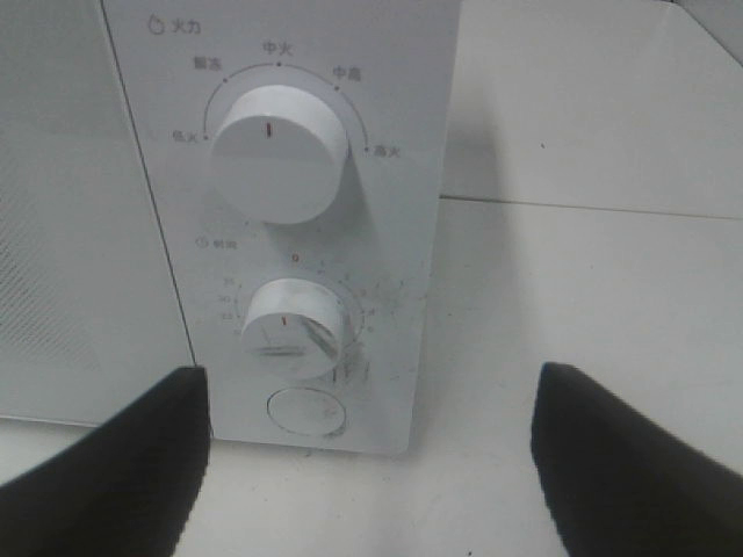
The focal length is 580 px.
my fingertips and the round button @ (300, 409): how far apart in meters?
0.147
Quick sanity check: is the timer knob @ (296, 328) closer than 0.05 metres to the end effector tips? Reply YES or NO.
NO
